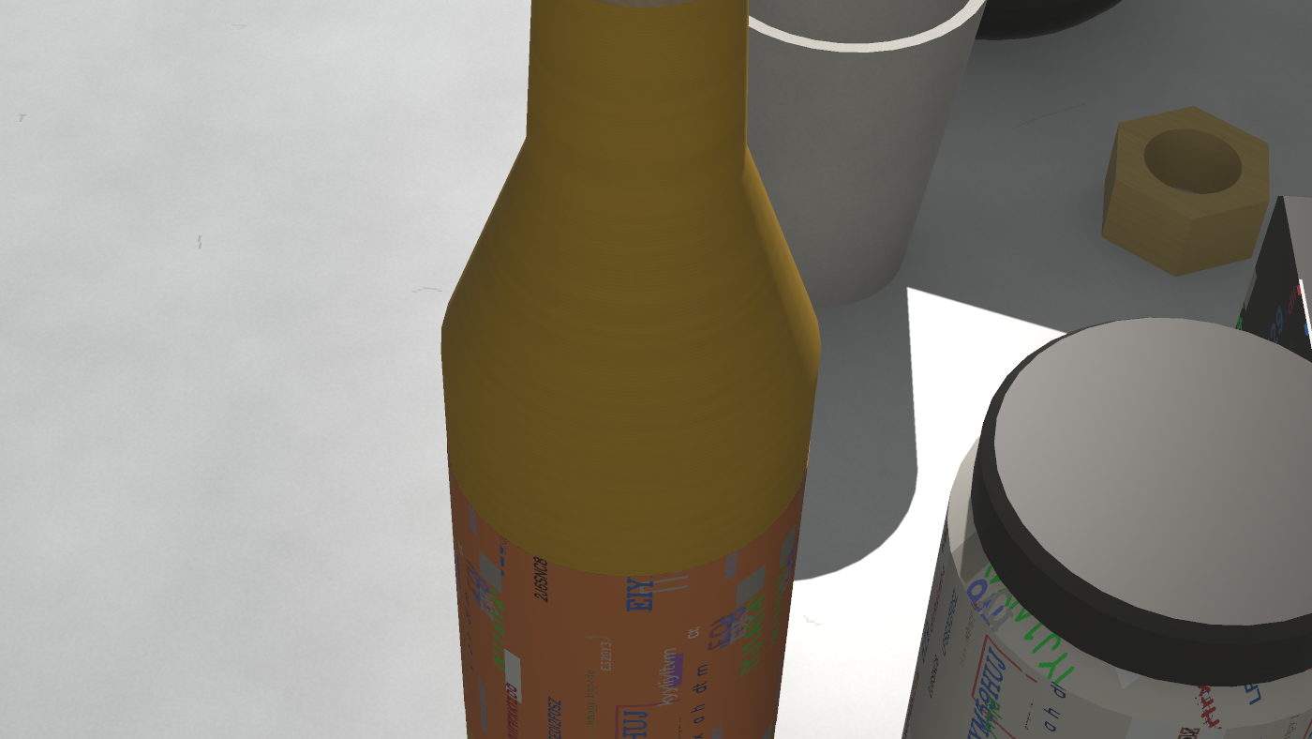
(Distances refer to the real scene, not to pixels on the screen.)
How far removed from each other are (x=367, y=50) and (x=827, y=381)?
174mm

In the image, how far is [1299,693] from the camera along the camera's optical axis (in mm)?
333

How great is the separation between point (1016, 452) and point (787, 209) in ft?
0.589

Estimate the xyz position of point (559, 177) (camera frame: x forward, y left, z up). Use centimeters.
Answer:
(30.0, 1.4, 2.7)

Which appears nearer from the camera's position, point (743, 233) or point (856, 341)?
point (743, 233)

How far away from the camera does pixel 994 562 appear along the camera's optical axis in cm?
34.1

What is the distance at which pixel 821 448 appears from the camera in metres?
0.508

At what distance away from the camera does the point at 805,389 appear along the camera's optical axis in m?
0.331

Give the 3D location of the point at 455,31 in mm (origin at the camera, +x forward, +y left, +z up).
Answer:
(610, 57, 96)

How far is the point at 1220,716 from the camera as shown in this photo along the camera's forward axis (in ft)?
1.086

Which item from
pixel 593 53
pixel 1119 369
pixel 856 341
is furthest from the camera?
pixel 856 341

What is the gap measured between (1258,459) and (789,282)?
8.2 cm

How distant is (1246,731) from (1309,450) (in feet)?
0.152

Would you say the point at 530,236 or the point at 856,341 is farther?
the point at 856,341

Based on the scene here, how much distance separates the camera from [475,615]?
0.368 m

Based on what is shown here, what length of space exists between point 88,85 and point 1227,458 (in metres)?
0.361

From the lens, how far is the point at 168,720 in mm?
451

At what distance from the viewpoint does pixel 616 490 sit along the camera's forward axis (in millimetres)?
321

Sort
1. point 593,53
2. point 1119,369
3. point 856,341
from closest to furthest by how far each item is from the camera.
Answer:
point 593,53
point 1119,369
point 856,341

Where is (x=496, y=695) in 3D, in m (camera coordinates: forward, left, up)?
(0.378, 0.028, -0.057)

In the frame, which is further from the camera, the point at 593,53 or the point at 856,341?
the point at 856,341

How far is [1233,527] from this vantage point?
0.333m

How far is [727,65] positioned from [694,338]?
43 millimetres
